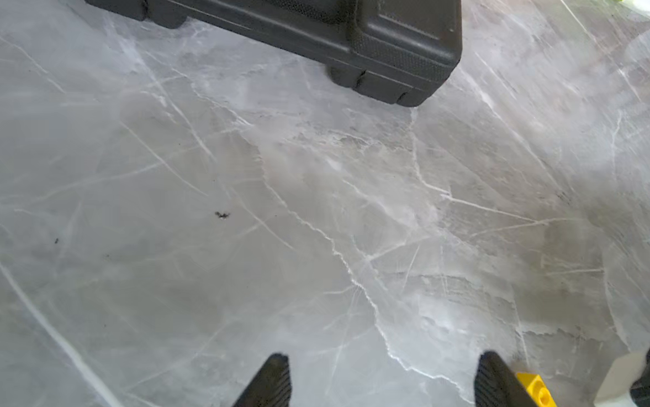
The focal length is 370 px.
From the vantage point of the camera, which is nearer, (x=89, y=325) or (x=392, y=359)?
(x=89, y=325)

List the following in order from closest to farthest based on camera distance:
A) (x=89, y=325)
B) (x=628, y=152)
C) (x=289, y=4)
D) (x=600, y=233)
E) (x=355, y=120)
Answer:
(x=89, y=325), (x=289, y=4), (x=355, y=120), (x=600, y=233), (x=628, y=152)

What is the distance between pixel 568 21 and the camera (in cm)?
36.1

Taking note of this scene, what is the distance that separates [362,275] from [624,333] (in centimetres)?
22.0

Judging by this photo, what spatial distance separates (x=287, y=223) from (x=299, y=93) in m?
0.082

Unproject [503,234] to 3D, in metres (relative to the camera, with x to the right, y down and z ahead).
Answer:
(0.132, 0.021, 0.259)

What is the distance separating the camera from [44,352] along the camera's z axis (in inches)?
7.07

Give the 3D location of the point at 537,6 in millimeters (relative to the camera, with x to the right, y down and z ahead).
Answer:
(229, -198, 352)

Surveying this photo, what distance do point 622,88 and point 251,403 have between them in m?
0.467

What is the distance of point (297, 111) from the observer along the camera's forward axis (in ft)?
0.789

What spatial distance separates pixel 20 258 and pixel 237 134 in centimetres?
10.7

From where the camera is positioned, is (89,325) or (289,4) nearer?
(89,325)

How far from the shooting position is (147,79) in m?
0.221

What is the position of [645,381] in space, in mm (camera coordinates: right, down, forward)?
(125, 65, 134)

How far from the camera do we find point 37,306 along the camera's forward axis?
18.3cm

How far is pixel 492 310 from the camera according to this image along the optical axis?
0.240 metres

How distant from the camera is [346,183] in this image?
23.6 centimetres

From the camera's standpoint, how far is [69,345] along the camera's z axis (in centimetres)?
18.2

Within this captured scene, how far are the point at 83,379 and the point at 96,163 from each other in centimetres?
9.1

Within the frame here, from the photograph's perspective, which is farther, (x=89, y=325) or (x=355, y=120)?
(x=355, y=120)

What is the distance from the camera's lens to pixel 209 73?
0.232 metres

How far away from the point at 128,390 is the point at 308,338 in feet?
0.259

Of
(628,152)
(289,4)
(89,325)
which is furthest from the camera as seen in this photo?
(628,152)
